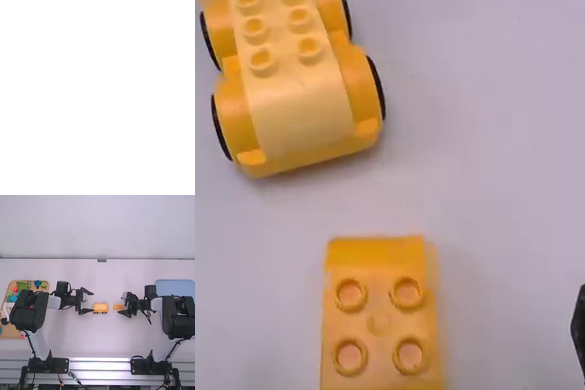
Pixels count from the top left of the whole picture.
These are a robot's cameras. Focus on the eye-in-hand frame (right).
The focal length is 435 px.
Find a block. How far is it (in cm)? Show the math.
Pixel: (381, 326)
Endpoints: (322, 324), (436, 324)
Apparent size = 436 - 322 = 114 px
Real size ≈ 3.1 cm
Distance from the camera = focal length × real size / apparent size = 435 × 3.1 / 114 = 11.8 cm
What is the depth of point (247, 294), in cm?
14.5
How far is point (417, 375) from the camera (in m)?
0.109
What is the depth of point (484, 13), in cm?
21.3
